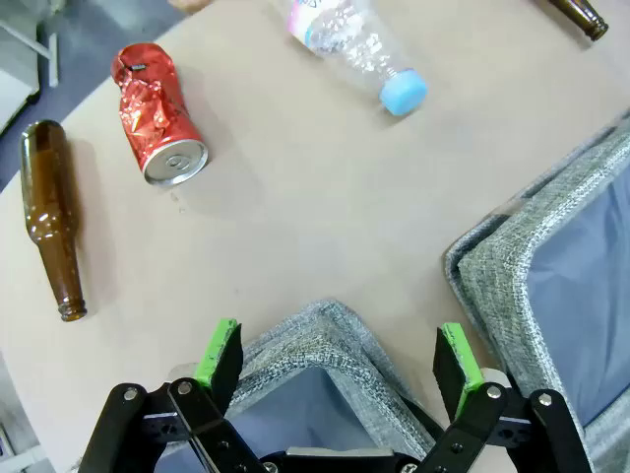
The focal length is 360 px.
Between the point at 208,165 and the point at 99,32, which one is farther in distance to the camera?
the point at 99,32

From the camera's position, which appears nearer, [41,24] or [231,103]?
[231,103]

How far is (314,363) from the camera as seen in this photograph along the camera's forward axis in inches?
5.43

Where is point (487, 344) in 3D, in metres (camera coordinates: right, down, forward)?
(0.119, 0.071, 0.219)

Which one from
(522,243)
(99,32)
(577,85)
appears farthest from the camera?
(99,32)

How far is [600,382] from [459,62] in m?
0.28

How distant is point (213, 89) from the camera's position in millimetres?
277

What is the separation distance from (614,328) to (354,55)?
0.30 m

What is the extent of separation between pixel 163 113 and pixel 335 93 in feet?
0.43

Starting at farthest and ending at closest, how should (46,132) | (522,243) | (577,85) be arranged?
(46,132)
(577,85)
(522,243)

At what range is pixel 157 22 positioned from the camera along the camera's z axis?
3.838 feet

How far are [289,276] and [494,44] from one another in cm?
25.6

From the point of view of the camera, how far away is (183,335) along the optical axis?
0.26 m

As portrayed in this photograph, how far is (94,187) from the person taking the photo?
288 millimetres

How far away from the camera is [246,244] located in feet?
0.85

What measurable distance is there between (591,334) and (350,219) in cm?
20.7

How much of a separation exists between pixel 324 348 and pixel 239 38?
27.2cm

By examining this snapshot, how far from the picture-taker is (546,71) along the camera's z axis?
9.23 inches

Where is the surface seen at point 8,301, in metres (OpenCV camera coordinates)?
(-0.356, 0.069, 0.300)

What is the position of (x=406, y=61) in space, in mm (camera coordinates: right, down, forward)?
(73, -143, 253)

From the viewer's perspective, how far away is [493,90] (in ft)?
0.79

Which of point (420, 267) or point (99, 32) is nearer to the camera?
point (420, 267)

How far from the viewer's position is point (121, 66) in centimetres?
23.8
